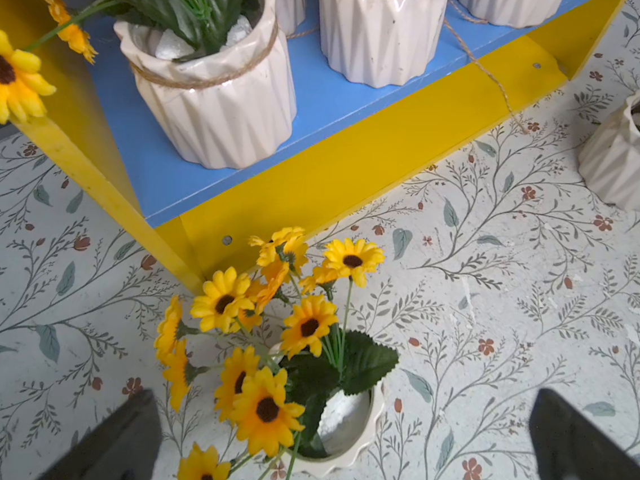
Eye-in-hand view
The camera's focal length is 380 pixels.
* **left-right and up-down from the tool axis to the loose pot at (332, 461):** 1 cm left; 15 cm down
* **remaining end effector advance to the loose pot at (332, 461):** 7 cm
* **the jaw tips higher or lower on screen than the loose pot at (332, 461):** higher
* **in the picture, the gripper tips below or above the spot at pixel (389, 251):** below
